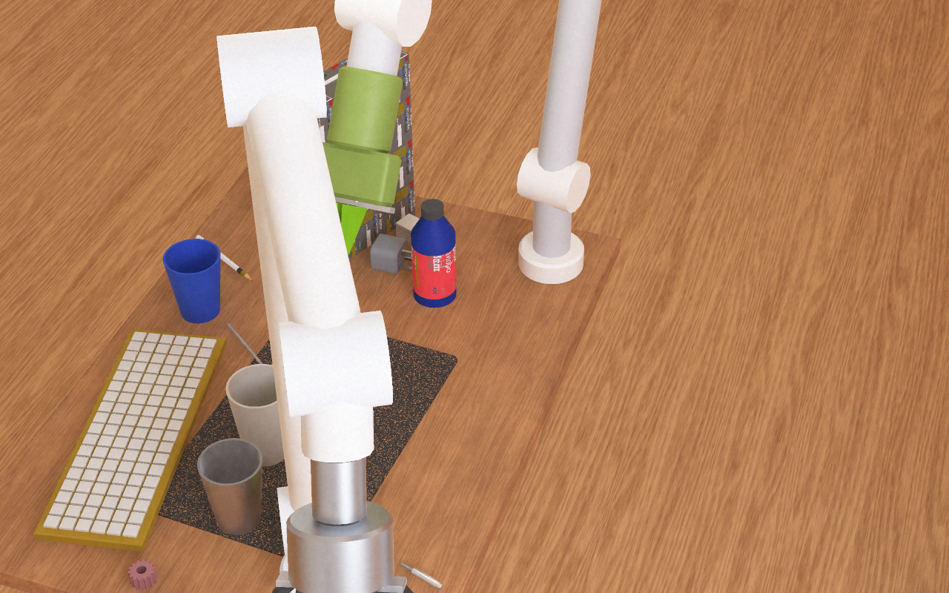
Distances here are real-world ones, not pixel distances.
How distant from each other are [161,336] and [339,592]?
0.913 m

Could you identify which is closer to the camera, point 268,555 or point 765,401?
point 268,555

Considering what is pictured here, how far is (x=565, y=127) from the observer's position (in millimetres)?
1998

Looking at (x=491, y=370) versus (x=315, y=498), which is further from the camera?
(x=491, y=370)

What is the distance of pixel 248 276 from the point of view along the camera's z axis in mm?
2135

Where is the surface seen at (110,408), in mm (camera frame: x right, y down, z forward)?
(-454, 139, 1924)

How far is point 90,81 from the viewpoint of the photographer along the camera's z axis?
387.1 centimetres

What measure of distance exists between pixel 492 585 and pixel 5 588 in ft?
2.747

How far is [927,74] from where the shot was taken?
3.875m

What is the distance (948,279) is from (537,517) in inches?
43.71

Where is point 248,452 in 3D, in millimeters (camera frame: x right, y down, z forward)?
(-260, 179, 1772)

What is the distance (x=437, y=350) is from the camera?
202.7 cm

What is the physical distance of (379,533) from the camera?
1189 mm

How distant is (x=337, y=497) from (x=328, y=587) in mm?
69

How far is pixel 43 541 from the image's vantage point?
1782 millimetres

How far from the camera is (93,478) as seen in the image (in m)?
1.833

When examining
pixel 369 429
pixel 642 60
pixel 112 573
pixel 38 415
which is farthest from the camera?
pixel 642 60
